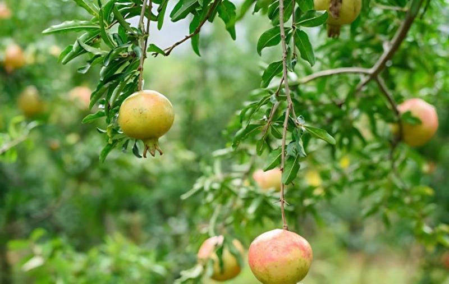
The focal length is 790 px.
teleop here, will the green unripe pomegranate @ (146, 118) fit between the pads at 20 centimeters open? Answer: Yep.
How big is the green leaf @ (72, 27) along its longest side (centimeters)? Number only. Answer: 6.9
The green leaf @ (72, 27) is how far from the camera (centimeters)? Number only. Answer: 97.5
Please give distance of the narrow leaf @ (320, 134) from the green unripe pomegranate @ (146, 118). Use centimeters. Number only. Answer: 20.7
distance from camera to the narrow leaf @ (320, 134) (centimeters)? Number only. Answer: 93.9
